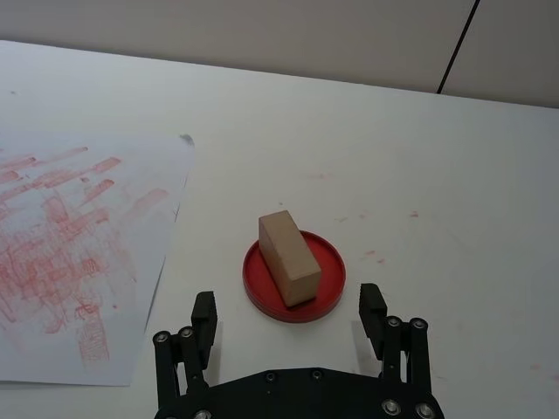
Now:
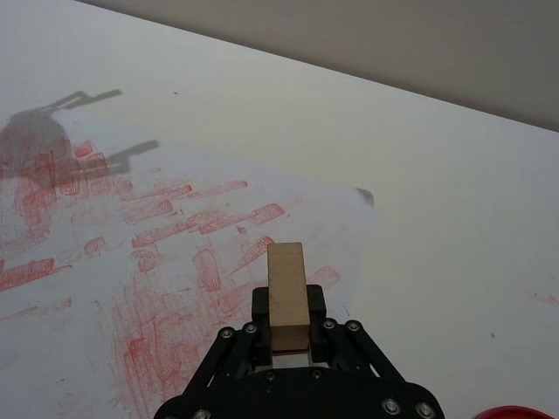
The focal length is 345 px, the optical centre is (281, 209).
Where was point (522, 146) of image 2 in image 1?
[309, 92]
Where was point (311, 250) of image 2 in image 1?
[144, 181]
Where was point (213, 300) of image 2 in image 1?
[62, 227]
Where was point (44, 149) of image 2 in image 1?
out of view
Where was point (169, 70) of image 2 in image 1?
[2, 77]
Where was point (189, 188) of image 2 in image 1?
[32, 159]
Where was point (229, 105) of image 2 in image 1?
[66, 97]
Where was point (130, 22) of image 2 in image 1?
out of view
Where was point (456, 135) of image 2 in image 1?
[260, 92]
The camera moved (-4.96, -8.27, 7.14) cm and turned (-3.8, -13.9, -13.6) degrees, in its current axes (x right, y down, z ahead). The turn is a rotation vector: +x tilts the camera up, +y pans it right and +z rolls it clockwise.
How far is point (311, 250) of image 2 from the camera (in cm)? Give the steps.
Match in image 1: (144, 181)
Lens distortion: small
Corrected for the turn = (144, 181) rotated by (3.8, 13.9, 13.6) degrees = (245, 140)
Disparity in y = 140 − 250 = -110 px
Pixels from centre = 140 − 209 = -69 px
Depth = (focal length × move down − pixels from centre × move ahead) ÷ disparity = (345 × (-8.27) − (-69) × 7.14) ÷ (-110) = (-2853.15 − (-492.66)) ÷ (-110) = -2360.49 ÷ (-110) = 21.5 cm
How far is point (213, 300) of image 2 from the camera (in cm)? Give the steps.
Match in image 1: (62, 227)
Lens distortion: small
Corrected for the turn = (62, 227) rotated by (3.8, 13.9, 13.6) degrees = (169, 166)
Disparity in y = 166 − 300 = -134 px
Pixels from centre = 166 − 209 = -43 px
Depth = (focal length × move down − pixels from centre × move ahead) ÷ disparity = (345 × (-8.27) − (-43) × 7.14) ÷ (-134) = (-2853.15 − (-307.02)) ÷ (-134) = -2546.13 ÷ (-134) = 19.0 cm
